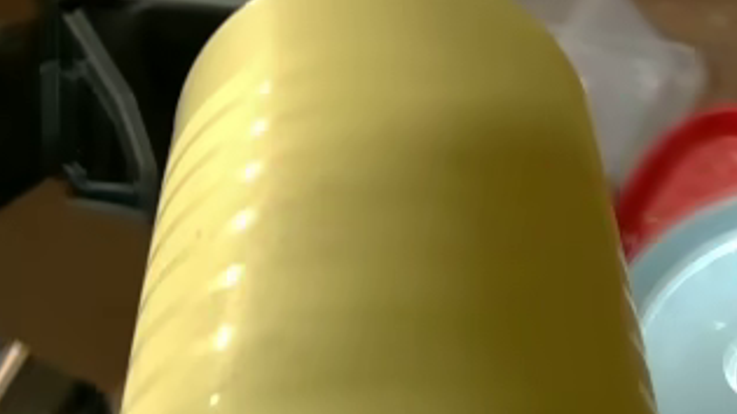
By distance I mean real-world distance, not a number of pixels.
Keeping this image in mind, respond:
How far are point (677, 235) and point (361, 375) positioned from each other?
1.292 ft

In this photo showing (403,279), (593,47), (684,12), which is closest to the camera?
(403,279)

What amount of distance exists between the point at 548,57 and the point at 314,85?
0.032m

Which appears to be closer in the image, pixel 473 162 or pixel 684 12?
pixel 473 162

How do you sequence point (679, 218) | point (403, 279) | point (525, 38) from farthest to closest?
point (679, 218) > point (525, 38) > point (403, 279)

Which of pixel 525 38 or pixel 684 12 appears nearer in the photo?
pixel 525 38

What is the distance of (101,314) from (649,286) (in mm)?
755

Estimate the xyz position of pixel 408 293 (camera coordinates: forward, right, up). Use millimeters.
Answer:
(72, 4, -8)

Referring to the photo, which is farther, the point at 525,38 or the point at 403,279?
the point at 525,38

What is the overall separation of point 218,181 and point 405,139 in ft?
0.071

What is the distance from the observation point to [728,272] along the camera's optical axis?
401mm

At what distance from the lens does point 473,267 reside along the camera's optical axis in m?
0.075

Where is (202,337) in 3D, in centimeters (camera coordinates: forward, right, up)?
(7.5, -1.6, -1.3)

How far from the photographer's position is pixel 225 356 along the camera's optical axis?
0.073 m

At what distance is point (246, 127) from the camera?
3.46 inches

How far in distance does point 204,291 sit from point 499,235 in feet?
0.100

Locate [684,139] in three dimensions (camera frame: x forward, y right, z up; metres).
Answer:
(0.463, 0.195, 0.042)

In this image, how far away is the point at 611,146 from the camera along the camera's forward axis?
509 mm

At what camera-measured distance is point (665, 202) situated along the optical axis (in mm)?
461

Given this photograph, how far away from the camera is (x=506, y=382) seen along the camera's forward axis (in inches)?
2.79

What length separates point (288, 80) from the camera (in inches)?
3.48

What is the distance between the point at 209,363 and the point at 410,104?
0.113 feet

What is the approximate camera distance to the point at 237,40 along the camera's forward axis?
0.322ft
